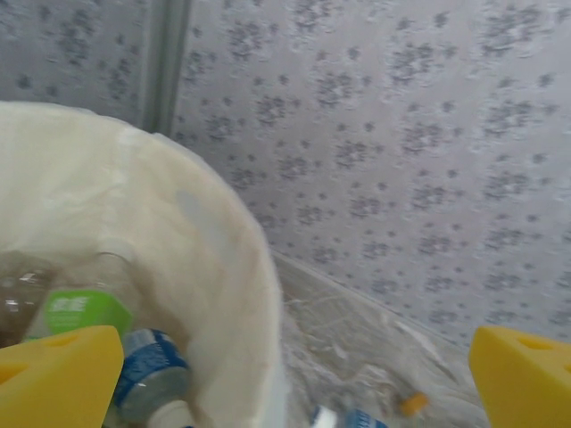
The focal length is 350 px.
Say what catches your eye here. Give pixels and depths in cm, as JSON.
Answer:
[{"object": "green-labelled bottle", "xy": [77, 313], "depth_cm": 25.7}]

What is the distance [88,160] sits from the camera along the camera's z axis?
9.86 inches

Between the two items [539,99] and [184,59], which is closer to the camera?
[539,99]

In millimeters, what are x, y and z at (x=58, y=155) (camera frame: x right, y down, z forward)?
(-163, -42, 245)

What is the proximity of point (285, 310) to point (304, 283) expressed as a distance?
63 mm

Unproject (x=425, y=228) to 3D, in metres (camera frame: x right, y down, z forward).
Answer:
(0.190, 0.020, 0.490)

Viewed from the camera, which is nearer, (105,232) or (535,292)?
(105,232)

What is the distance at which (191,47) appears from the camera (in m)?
0.423

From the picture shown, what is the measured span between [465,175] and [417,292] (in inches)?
9.45

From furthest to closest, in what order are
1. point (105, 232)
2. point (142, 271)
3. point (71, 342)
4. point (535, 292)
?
point (535, 292), point (142, 271), point (105, 232), point (71, 342)

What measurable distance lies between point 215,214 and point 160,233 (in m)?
0.081

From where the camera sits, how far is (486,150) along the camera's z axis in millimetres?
392

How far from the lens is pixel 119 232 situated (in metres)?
0.304

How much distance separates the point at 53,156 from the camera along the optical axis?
0.244m

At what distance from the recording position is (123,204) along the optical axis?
28.1 cm

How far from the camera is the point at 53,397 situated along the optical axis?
0.070 metres

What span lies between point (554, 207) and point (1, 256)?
22.12 inches

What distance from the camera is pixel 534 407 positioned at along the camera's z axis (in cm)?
7.0
